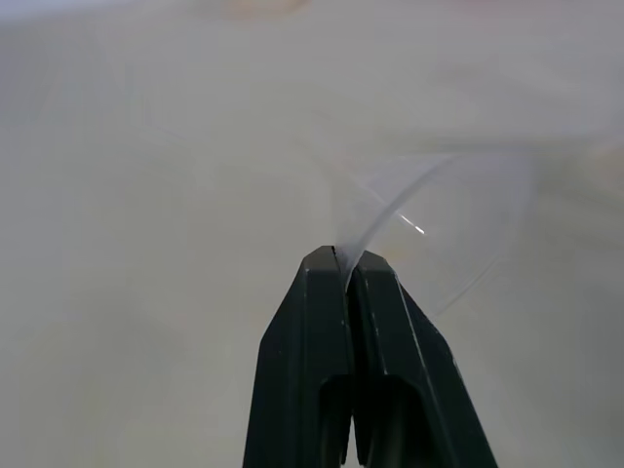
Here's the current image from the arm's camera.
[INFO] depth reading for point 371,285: 7 cm
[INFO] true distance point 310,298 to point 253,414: 2 cm
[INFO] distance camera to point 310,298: 7 cm
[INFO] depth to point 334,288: 7 cm
